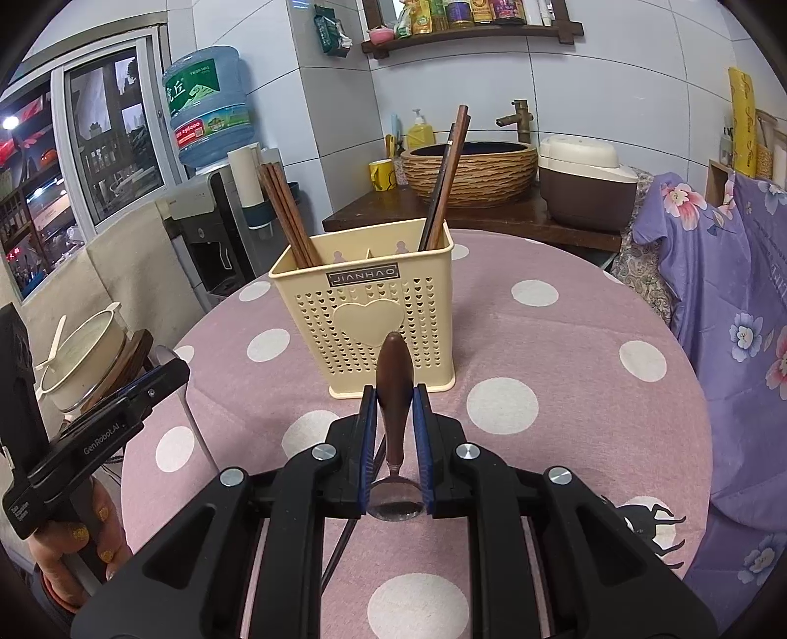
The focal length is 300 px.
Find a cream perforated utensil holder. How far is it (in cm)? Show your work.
Position in the image: (374, 315)
Endpoints: (291, 315), (450, 303)
Size in pixels = sqrt((450 - 291)^2 + (315 - 303)^2) = 159 px
Real size: about 13.0 cm
Distance = focal length * real size / size in pixels = 300 * 13.0 / 159 = 24.5 cm
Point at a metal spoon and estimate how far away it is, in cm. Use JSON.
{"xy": [394, 389], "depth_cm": 11.9}
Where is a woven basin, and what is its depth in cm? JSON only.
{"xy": [472, 167], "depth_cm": 60.9}
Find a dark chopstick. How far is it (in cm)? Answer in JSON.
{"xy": [345, 541], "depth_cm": 18.7}
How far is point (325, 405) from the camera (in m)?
0.304
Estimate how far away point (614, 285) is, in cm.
37.9
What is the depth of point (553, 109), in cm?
72.5
